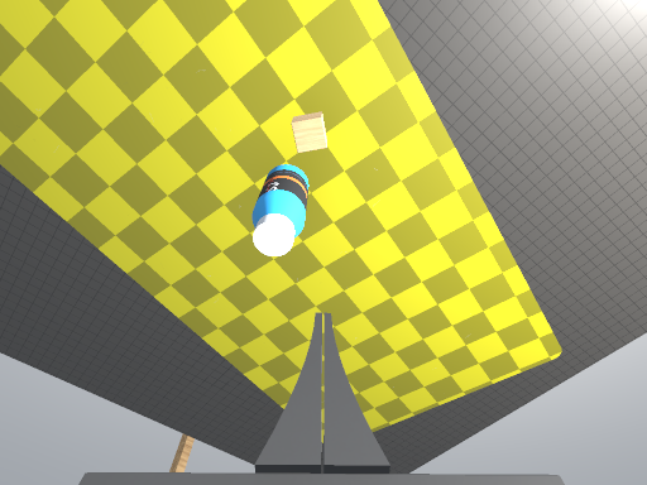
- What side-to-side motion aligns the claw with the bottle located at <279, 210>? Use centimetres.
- Left by 3.4 cm
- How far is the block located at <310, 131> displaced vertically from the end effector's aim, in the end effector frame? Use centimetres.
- Up by 1.8 cm
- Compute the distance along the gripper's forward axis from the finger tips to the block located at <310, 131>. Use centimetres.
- 23.5 cm
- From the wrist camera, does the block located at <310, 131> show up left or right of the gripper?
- Left
